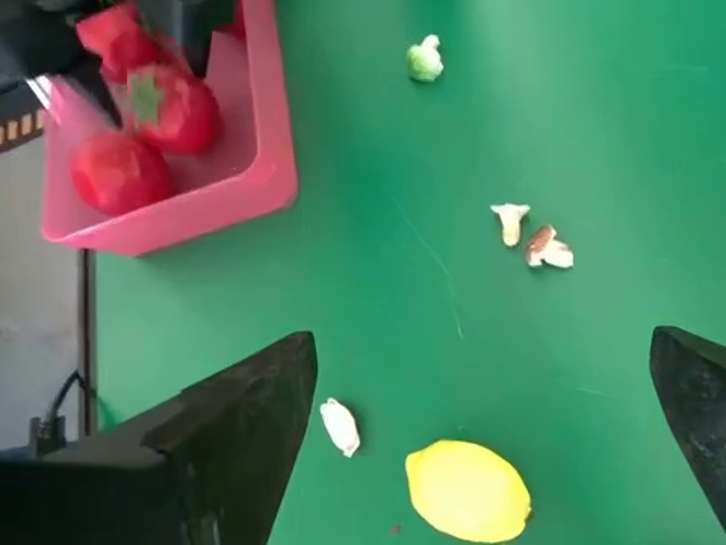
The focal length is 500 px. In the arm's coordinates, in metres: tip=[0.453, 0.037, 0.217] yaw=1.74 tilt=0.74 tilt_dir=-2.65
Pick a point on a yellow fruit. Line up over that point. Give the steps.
Yellow fruit: pixel (468, 489)
Where the gripper would land: (542, 412)
Offset right in the image ≈ -0.040 m
Offset up in the image ≈ -0.042 m
Image right, in the arm's axes = (cos(yaw), sin(yaw)) = (cos(1.74), sin(1.74)) = (-0.168, 0.986)
Image up, in the arm's axes = (-sin(yaw), cos(yaw)) = (-0.986, -0.168)
Move = offset right × image right + offset up × image up = -0.040 × (-0.168, 0.986) + (-0.042) × (-0.986, -0.168) = (0.048, -0.032) m
New position = tip + move = (0.453, 0.037) + (0.048, -0.032) = (0.501, 0.005) m
Distance to move = √(0.048² + (-0.032)²) = 0.058 m
Already lined up (within 0.02 m)? 0.058 ≥ 0.02, so no
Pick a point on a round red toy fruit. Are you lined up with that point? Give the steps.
Round red toy fruit: pixel (176, 111)
Where the gripper would land: (542, 412)
Offset right in the image ≈ -0.251 m
Offset up in the image ≈ 0.220 m
Image right, in the arm's axes = (cos(yaw), sin(yaw)) = (cos(1.74), sin(1.74)) = (-0.168, 0.986)
Image up, in the arm's axes = (-sin(yaw), cos(yaw)) = (-0.986, -0.168)
Move = offset right × image right + offset up × image up = -0.251 × (-0.168, 0.986) + 0.220 × (-0.986, -0.168) = (-0.175, -0.284) m
New position = tip + move = (0.453, 0.037) + (-0.175, -0.284) = (0.278, -0.247) m
Distance to move = √((-0.175)² + (-0.284)²) = 0.334 m
Lined up (within 0.02 m)? 0.334 ≥ 0.02, so no
